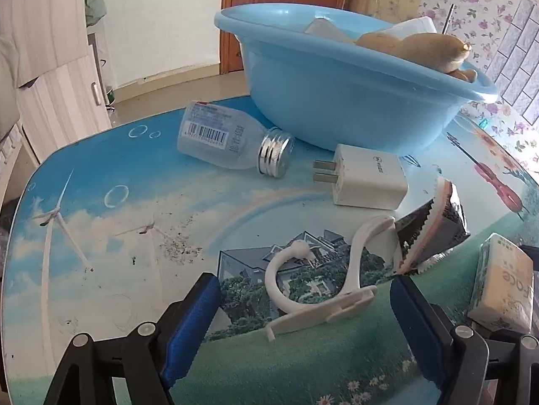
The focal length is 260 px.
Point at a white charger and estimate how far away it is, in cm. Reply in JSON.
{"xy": [366, 178], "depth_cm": 14.9}
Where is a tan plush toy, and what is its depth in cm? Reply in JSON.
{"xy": [416, 46], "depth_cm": 12.6}
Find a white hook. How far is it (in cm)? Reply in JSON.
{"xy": [323, 312], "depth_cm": 10.9}
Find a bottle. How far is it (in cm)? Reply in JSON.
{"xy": [232, 139], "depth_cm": 15.3}
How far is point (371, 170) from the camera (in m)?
0.154
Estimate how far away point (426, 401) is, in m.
0.090
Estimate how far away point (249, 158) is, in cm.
15.5
